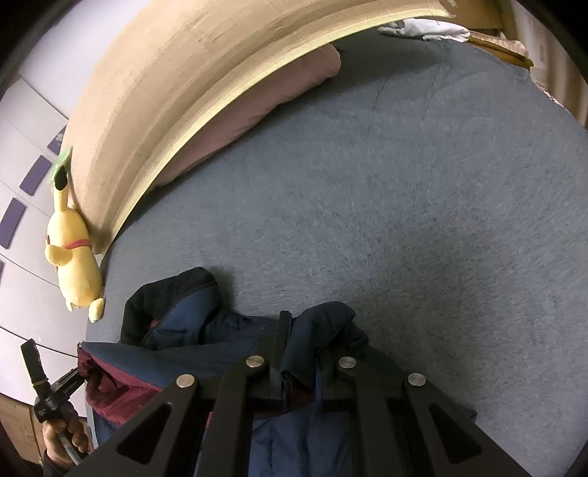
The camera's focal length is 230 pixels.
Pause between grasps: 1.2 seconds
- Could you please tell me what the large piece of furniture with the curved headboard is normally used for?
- It is normally used for sleeping or resting.
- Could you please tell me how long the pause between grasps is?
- 1.2 seconds
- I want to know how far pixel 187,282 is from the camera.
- 23.1 centimeters
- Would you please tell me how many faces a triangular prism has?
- A triangular prism has five faces.
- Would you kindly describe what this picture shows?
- A black gripper is handling a dark blue jacket with a dark red lining on a grey surface, with a yellow plush toy off to the side.
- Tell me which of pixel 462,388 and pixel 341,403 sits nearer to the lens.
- Pixel 341,403
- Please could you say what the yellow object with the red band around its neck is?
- A plush toy
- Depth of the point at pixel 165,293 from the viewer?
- 24.6 centimeters
